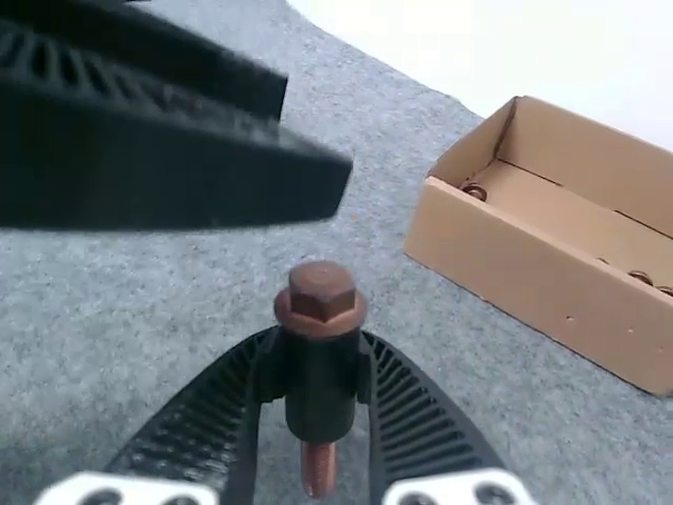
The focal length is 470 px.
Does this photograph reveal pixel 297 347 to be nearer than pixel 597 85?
Yes

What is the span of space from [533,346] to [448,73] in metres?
0.37

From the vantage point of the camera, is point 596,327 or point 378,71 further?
point 378,71

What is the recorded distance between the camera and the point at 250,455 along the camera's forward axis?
0.303 feet

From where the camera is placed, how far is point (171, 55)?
4.15 inches

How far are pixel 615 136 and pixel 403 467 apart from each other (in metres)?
0.41

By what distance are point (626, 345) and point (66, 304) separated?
0.33m

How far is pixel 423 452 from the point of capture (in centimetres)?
8.6

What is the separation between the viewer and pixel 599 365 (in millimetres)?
287

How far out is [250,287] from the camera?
0.30 m

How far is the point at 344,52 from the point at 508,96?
0.19 m

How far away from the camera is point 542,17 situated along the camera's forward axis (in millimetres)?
449

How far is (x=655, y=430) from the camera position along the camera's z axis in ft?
0.85

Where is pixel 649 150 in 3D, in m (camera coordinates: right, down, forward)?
(0.251, -0.084, 0.393)

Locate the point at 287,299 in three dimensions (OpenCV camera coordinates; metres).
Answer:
(-0.014, 0.012, 0.118)

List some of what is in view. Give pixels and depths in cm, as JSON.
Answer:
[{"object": "black sleeve", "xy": [317, 390], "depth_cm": 12.1}, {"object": "copper bolt", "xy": [318, 300], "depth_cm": 10.9}]

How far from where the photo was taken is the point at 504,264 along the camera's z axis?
306 millimetres

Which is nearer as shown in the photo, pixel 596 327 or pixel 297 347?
pixel 297 347
